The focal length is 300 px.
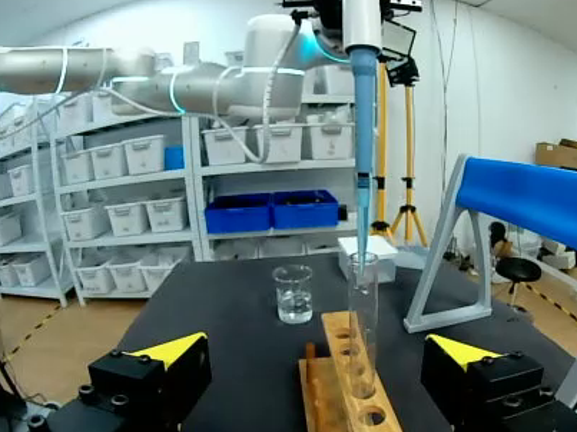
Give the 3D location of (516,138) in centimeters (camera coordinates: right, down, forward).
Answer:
(229.9, -85.2, 238.1)

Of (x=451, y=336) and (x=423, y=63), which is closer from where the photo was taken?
(x=451, y=336)

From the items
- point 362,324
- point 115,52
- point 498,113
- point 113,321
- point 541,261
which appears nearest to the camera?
point 362,324

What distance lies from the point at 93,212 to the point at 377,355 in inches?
87.65

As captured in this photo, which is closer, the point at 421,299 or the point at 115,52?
the point at 421,299

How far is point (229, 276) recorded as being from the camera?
2.257 feet

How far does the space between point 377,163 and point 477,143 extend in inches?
54.90

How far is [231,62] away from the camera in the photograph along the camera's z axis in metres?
1.813

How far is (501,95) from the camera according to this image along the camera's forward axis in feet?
7.522

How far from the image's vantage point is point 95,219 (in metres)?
1.960

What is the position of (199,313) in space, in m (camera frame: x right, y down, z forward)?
(-0.167, 0.178, 0.522)

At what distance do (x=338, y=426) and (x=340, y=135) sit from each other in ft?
5.750

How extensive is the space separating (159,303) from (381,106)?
1665mm

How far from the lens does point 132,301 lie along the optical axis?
2.110 meters

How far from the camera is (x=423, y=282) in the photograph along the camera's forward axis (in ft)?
1.330

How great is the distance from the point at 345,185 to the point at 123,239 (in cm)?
178.1

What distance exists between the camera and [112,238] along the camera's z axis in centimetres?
195.0

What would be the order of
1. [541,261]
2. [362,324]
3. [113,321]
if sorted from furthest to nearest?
[541,261]
[113,321]
[362,324]

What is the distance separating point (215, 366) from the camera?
0.373 meters

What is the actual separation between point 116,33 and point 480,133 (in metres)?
3.528

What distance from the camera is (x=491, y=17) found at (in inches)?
83.21

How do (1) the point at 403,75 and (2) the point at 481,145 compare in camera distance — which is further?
(2) the point at 481,145

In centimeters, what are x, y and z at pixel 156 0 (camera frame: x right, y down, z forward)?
(-124.0, -194.8, 202.5)
